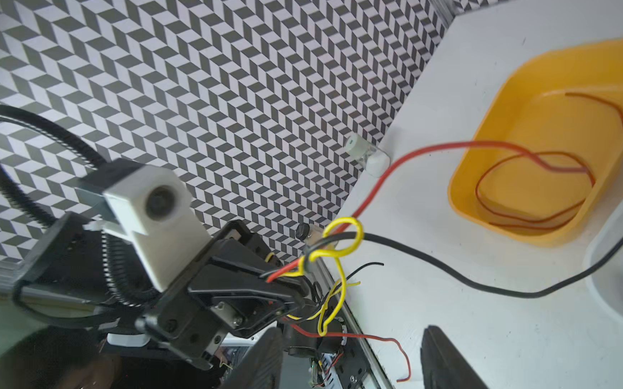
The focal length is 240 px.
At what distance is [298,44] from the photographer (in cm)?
59.3

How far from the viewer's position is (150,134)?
22.82 inches

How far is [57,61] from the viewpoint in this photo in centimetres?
50.1

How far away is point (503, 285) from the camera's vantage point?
298 mm

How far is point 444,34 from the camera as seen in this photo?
26.72 inches

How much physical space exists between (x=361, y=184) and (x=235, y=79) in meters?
0.409

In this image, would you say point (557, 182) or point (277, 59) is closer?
point (557, 182)

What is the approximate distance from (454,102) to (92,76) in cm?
73.8

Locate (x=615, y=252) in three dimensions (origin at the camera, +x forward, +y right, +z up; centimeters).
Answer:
(20.6, 31.2, -5.5)

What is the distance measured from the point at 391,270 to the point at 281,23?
57.0 cm

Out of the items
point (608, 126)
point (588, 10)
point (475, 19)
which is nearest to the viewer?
point (608, 126)

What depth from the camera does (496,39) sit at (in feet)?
1.610

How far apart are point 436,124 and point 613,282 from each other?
0.410m

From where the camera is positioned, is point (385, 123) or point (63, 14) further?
point (385, 123)

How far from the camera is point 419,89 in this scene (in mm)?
658

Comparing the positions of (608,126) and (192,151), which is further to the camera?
(192,151)

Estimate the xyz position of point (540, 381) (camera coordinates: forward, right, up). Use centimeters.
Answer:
(23.2, 25.6, -19.7)

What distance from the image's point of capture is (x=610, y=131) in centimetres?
26.0

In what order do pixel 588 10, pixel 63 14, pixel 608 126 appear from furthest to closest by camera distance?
pixel 63 14
pixel 588 10
pixel 608 126

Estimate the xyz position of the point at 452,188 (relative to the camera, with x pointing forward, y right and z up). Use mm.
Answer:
(364, 230, 9)

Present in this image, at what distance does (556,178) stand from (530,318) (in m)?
0.182

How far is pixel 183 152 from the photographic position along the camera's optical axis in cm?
60.7

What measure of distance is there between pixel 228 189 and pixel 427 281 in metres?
0.522
